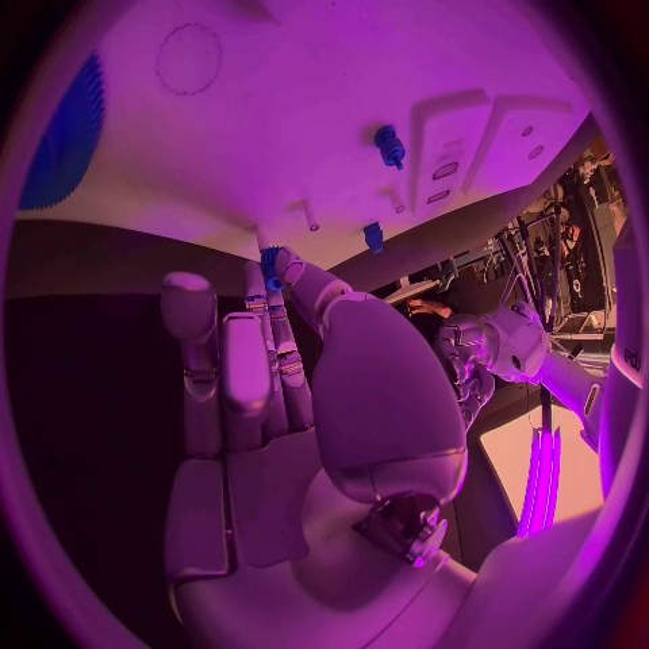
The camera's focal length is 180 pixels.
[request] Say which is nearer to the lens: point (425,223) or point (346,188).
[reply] point (346,188)
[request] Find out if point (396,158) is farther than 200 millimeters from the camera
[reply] no
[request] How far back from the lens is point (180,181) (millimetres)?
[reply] 66 millimeters
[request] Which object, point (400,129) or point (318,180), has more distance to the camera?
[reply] point (318,180)
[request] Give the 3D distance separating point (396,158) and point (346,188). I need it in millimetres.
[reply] 46 millimeters
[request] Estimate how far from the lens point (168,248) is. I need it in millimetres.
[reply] 106 millimeters
